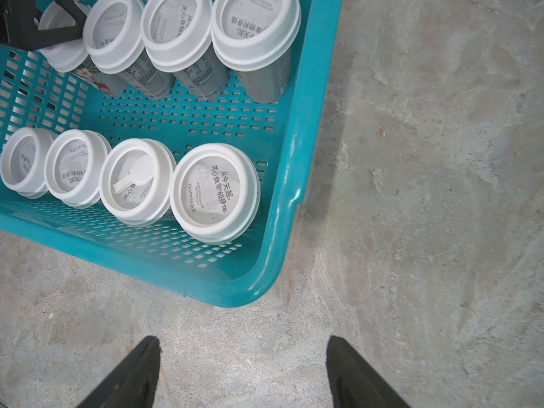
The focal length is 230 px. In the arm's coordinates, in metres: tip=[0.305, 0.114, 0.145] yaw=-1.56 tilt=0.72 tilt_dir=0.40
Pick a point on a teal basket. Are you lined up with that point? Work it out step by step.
Teal basket: pixel (20, 94)
Spot straight below the gripper: (287, 298)
Error right in the image ≈ -0.299 m
Error up in the image ≈ 0.212 m
Image right, in the arm's axes = (cos(yaw), sin(yaw)) = (cos(-1.56), sin(-1.56)) = (0.011, -1.000)
Image up, in the arm's axes = (-sin(yaw), cos(yaw)) = (1.000, 0.011)
Move = error right × image right + error up × image up = -0.299 × (0.011, -1.000) + 0.212 × (1.000, 0.011) = (0.209, 0.301) m
Goal = tip + move = (0.305, 0.114) + (0.209, 0.301) = (0.514, 0.415) m
Distance to move = √(0.209² + 0.301²) = 0.366 m
Lined up (within 0.02 m)? 0.366 ≥ 0.02, so no
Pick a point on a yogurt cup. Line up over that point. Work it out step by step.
Yogurt cup: pixel (256, 27)
Spot straight below the gripper: (287, 298)
Error right in the image ≈ -0.010 m
Error up in the image ≈ 0.206 m
Image right, in the arm's axes = (cos(yaw), sin(yaw)) = (cos(-1.56), sin(-1.56)) = (0.011, -1.000)
Image up, in the arm's axes = (-sin(yaw), cos(yaw)) = (1.000, 0.011)
Move = error right × image right + error up × image up = -0.010 × (0.011, -1.000) + 0.206 × (1.000, 0.011) = (0.206, 0.012) m
Goal = tip + move = (0.305, 0.114) + (0.206, 0.012) = (0.511, 0.126) m
Distance to move = √(0.206² + 0.012²) = 0.206 m
Lined up already (within 0.02 m)? 0.206 ≥ 0.02, so no
